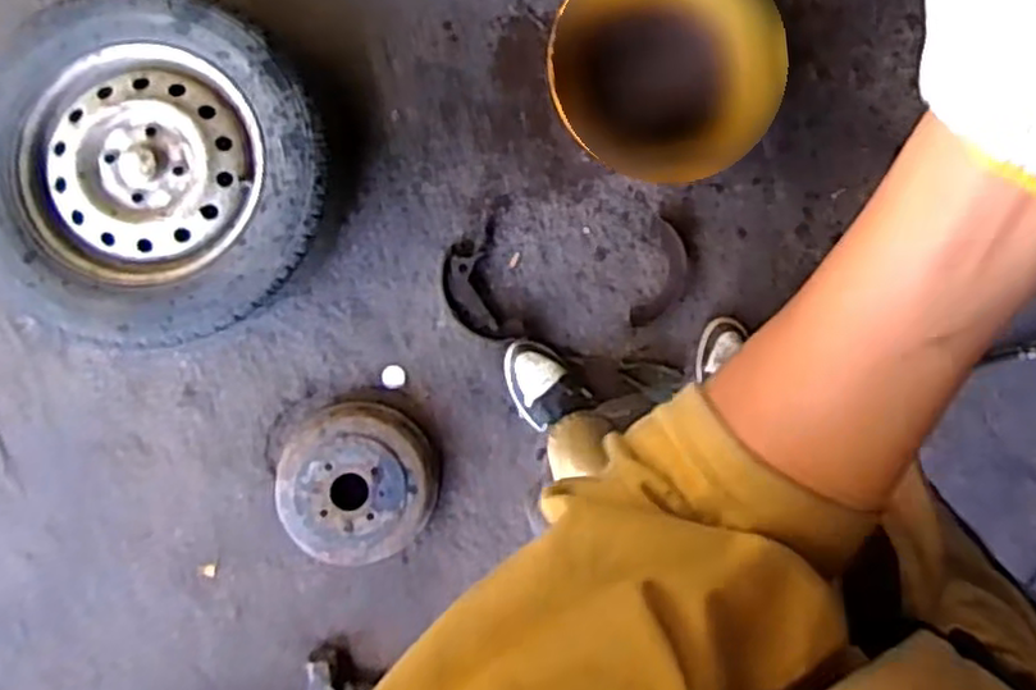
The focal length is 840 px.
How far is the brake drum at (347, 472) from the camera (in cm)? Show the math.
Edge pixels: (356, 397), (356, 568)
True span across the view ~ 27.7 cm
Apparent span = 568 - 397 = 171 px
Depth = focal length * true span / apparent span = 840 * 27.7 / 171 = 136.1 cm
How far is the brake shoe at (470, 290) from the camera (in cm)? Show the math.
Edge pixels: (461, 238), (491, 342)
True span across the view ~ 18.1 cm
Apparent span = sqrt((491 - 461)**2 + (342 - 238)**2) = 108 px
Depth = focal length * true span / apparent span = 840 * 18.1 / 108 = 140.8 cm
